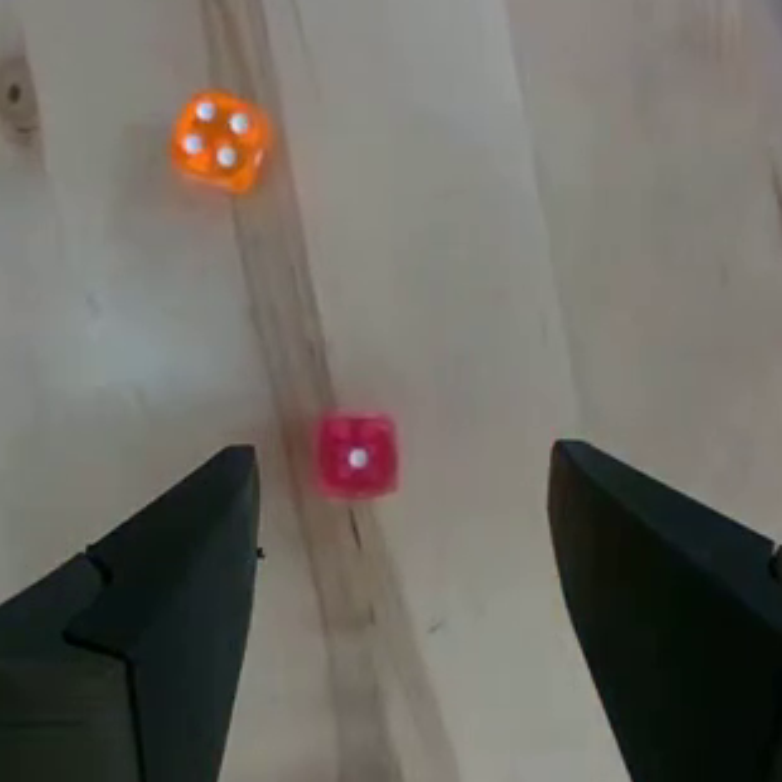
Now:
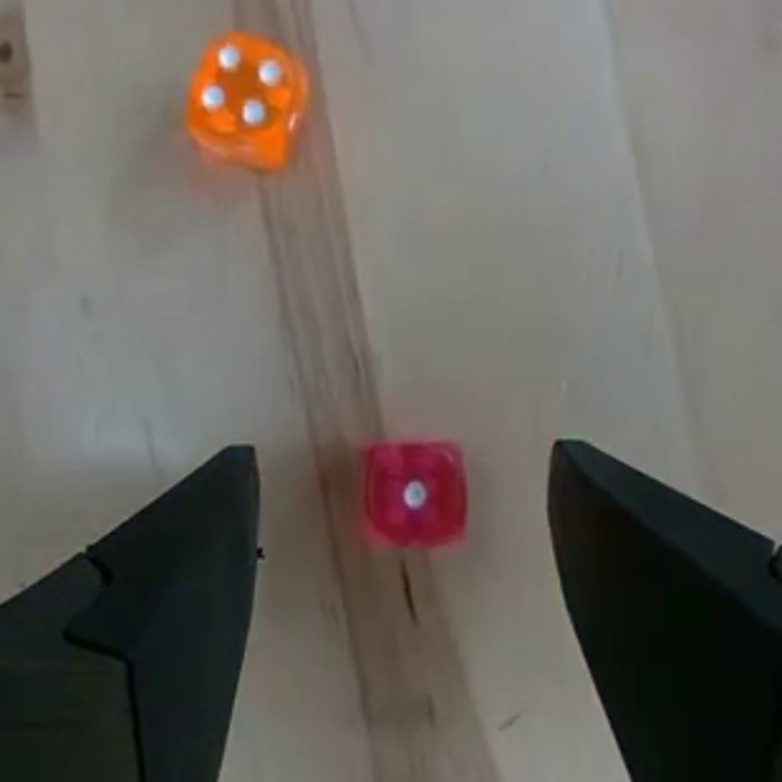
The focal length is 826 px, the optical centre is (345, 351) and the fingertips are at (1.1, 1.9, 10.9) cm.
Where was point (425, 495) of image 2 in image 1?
[366, 458]
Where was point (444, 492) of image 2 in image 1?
[382, 455]
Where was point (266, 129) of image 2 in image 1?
[237, 171]
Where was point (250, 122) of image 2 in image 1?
[224, 164]
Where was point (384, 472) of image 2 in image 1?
[335, 440]
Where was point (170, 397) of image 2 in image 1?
[163, 377]
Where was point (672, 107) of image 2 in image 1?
[567, 139]
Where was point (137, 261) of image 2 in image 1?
[134, 268]
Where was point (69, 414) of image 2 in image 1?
[83, 393]
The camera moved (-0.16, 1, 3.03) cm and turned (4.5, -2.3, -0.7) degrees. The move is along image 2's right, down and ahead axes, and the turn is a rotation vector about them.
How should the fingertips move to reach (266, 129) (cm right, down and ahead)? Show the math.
In image 1: (237, 171)
Lens distortion: small
Without the rotation = (237, 171) rotated by (-4.5, 2.3, 0.7) degrees = (274, 238)
Parallax in y = 238 - 129 = 109 px
Pixels from centre = 238 - 351 = -113 px
Depth = (focal length * move down - pixels from centre * move ahead) / parallax = (826 * 1 - (-113) * 3.03) / 109 = (826 - (-342.39)) / 109 = 1168.39 / 109 = 10.7 cm
Right of the camera = (x - centre x) * depth / focal length = (266 - 345) * 10.7 / 826 = -1.0 cm
Down from the camera = (y - centre y) * depth / focal length = (129 - 351) * 10.7 / 826 = -2.9 cm
From the fingertips = (right, down, depth) - fingertips = (-1.0, -2.9, 10.7) - (1.1, 1.9, 10.9) = (-2.1, -4.8, -0.2) cm
If I closed now, would that point be between the fingertips? no
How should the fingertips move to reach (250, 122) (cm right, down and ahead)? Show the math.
In image 1: (224, 164)
Lens distortion: small
Without the rotation = (224, 164) rotated by (-4.5, 2.3, 0.7) degrees = (261, 231)
Parallax in y = 231 - 122 = 109 px
Pixels from centre = 231 - 351 = -120 px
Depth = (focal length * move down - pixels from centre * move ahead) / parallax = (826 * 1 - (-120) * 3.03) / 109 = (826 - (-363.6)) / 109 = 1189.6 / 109 = 10.9 cm
Right of the camera = (x - centre x) * depth / focal length = (250 - 345) * 10.9 / 826 = -1.3 cm
Down from the camera = (y - centre y) * depth / focal length = (122 - 351) * 10.9 / 826 = -3.0 cm
From the fingertips = (right, down, depth) - fingertips = (-1.3, -3.0, 10.9) - (1.1, 1.9, 10.9) = (-2.4, -4.9, 0.0) cm
If I closed now, would that point be between the fingertips? no
